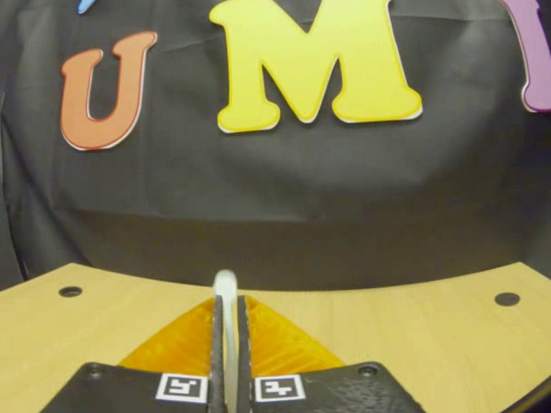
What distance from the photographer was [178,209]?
53.0 centimetres

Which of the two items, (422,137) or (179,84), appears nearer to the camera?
(422,137)

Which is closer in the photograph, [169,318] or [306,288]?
[169,318]

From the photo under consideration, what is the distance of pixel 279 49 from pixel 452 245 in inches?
19.73

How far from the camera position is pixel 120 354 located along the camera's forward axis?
331 mm

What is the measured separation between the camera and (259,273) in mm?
543

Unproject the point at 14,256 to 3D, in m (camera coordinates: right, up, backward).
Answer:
(-0.871, -0.241, -0.694)

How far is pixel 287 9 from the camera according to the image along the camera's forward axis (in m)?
0.43

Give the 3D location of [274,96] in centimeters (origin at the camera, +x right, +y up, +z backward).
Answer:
(0.1, 20.6, -45.8)

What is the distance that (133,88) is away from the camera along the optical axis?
1.713 ft

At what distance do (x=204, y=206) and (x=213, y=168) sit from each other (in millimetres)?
80

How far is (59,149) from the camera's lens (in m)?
0.60

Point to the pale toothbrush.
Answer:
(226,284)

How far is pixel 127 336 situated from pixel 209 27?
25.75 inches

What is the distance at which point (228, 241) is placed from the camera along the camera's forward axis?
0.53 meters

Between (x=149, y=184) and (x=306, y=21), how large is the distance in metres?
0.46

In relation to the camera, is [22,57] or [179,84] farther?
[22,57]

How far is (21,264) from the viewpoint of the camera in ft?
2.36
